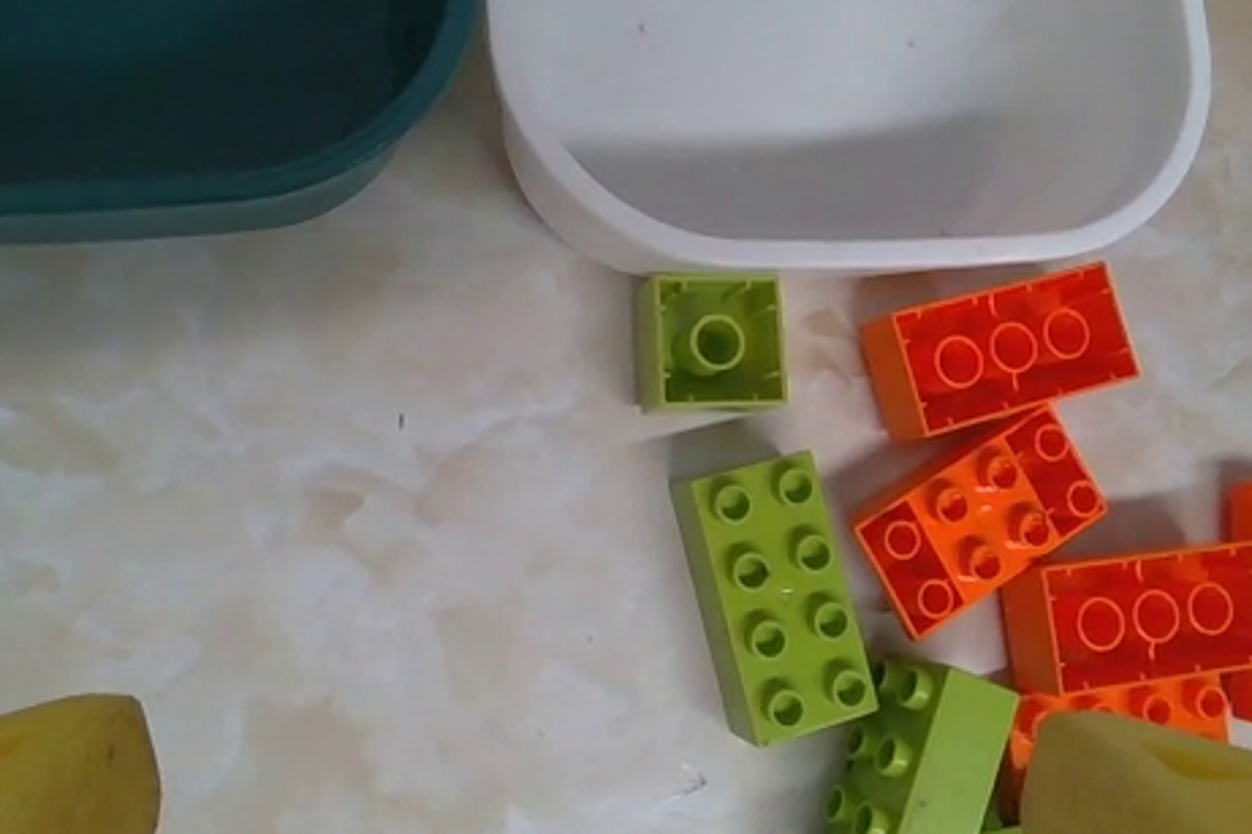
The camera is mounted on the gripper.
How wide do my fingers need to spread to hold the lime green lego at <756, 528>, in m? A rough figure will do. About 0.03 m, judging by the image.
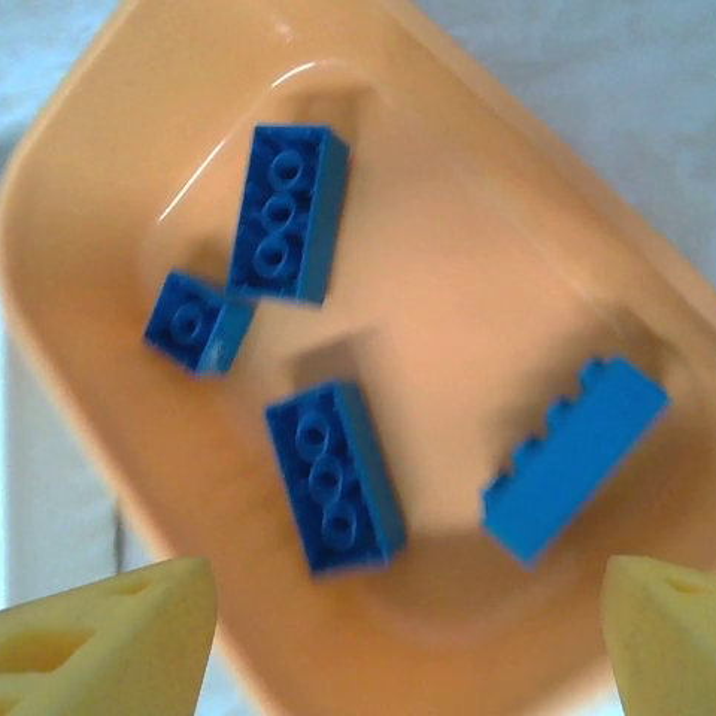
How wide do my fingers need to spread to hold the blue lego at <531, 503>, in m? A rough figure will do. About 0.02 m, judging by the image.
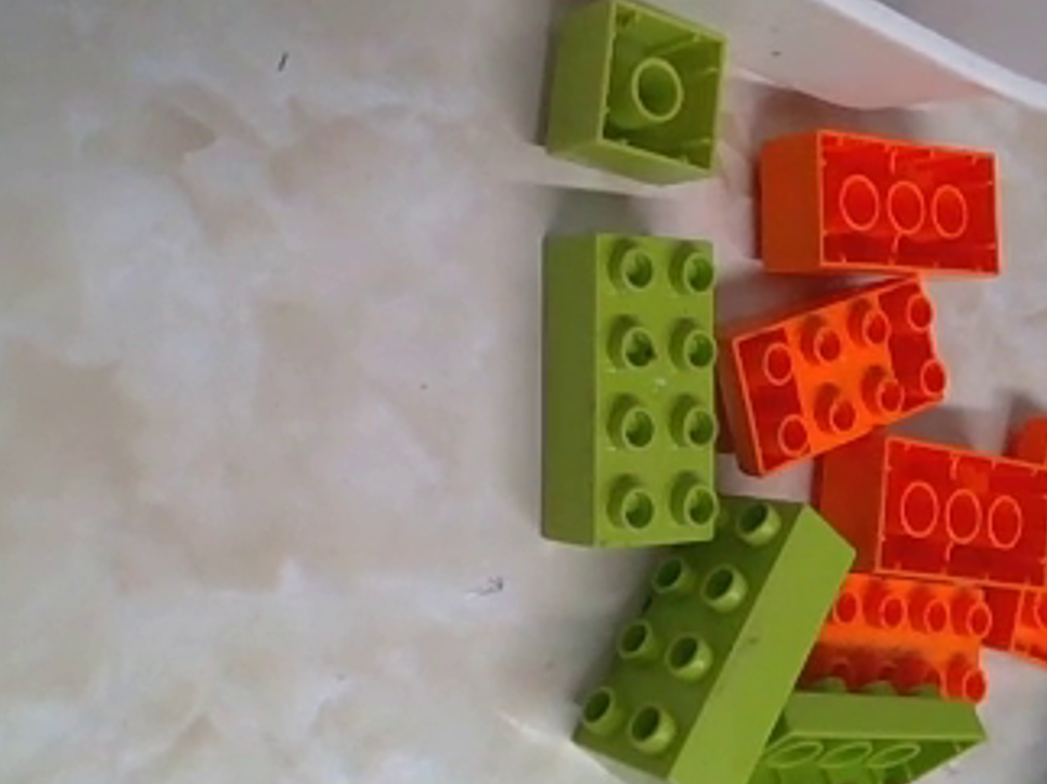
How wide do my fingers need to spread to hold the small green brick at <627, 299>, in m? A rough figure will do. About 0.04 m, judging by the image.
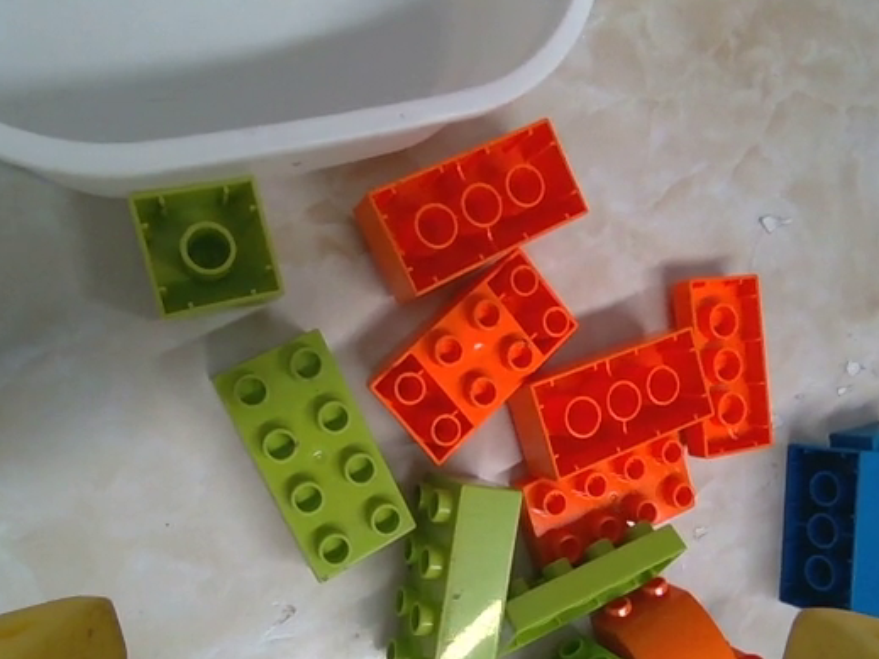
How wide do my fingers need to spread to hold the lime-green brick at <202, 234>, in m? A rough figure will do. About 0.03 m, judging by the image.
